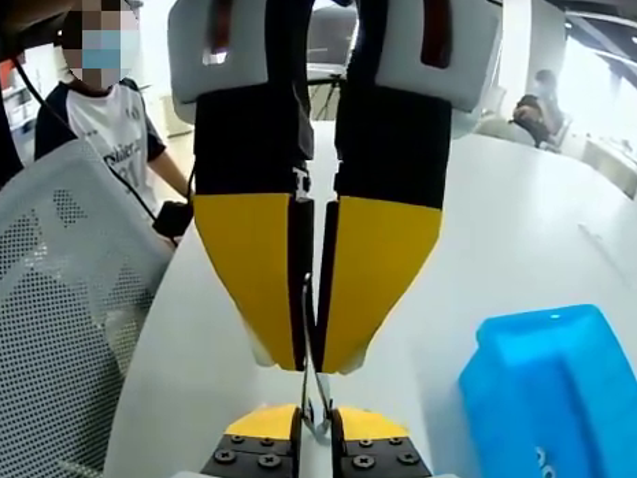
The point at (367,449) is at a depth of 6.7 cm.
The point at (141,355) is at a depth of 17.1 cm.
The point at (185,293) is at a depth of 22.4 cm.
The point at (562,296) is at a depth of 21.0 cm.
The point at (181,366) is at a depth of 16.7 cm.
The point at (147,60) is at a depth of 322.4 cm.
